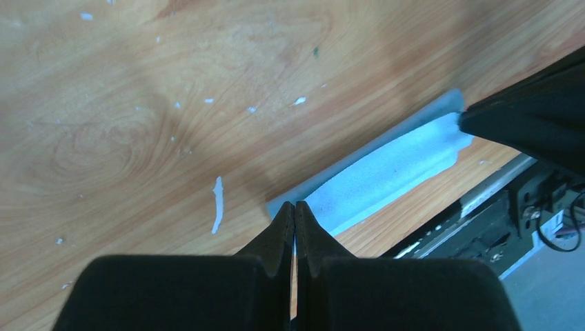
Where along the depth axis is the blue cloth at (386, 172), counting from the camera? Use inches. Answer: 7.0
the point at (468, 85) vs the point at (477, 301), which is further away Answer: point at (468, 85)
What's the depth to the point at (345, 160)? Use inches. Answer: 7.1
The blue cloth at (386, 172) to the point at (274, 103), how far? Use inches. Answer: 3.1
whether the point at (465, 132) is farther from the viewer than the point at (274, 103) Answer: Yes
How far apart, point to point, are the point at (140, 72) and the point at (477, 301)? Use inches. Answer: 5.5
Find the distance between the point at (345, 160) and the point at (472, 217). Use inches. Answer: 6.0
